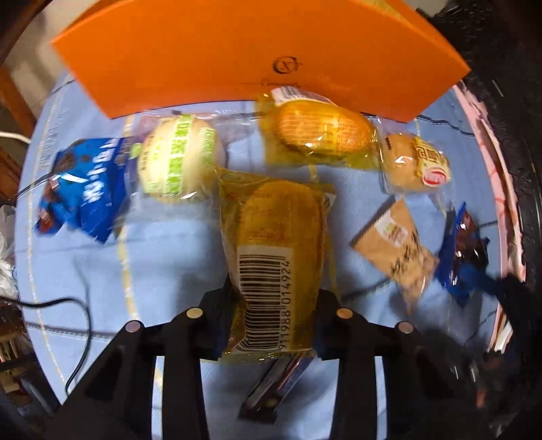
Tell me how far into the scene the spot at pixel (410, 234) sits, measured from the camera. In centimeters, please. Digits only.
12.9
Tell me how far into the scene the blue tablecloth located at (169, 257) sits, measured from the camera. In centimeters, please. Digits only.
12.8
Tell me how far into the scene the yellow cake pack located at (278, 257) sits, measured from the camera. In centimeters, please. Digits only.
8.1
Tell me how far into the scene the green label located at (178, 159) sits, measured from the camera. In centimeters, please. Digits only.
9.8
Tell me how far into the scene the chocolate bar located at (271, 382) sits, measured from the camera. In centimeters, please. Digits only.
12.0
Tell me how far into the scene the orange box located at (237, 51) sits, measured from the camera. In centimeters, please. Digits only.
10.4
